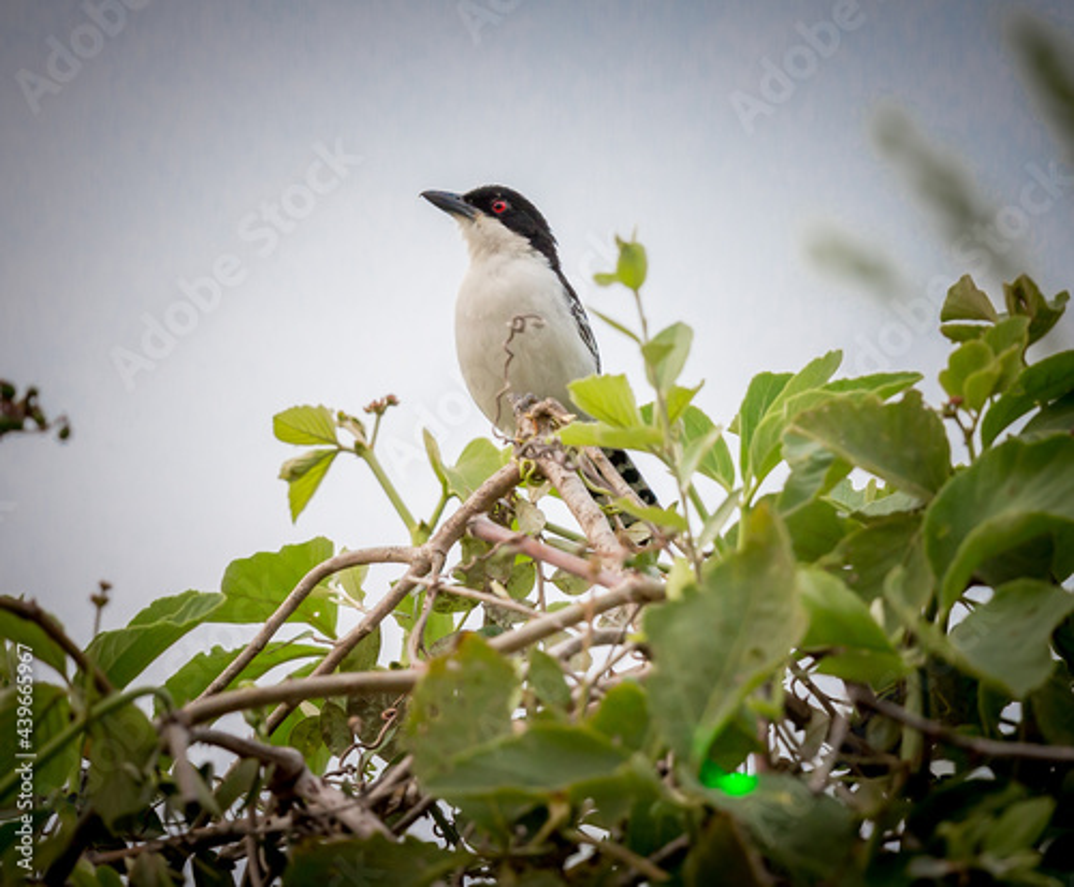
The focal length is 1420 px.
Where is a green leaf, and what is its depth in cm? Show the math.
Position in the image: (722, 636)
Endpoints: (669, 742), (780, 525)
Size in pixels = √((780 − 669)² + (742 − 525)²) = 244 px
Physical size ≈ 8.7 cm
Distance from the camera = focal length × physical size ÷ size in pixels = 1420 × 8.7 ÷ 244 = 50.6 cm
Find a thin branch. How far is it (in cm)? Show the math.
Position in the image: (415, 572)
Endpoints: (267, 729), (516, 464)
Size in pixels = √((516 − 267)² + (729 − 464)²) = 364 px
Physical size ≈ 16.0 cm
Distance from the camera = focal length × physical size ÷ size in pixels = 1420 × 16.0 ÷ 364 = 62.4 cm
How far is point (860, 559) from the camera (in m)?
0.540
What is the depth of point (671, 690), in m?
0.508
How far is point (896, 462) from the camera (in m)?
0.544
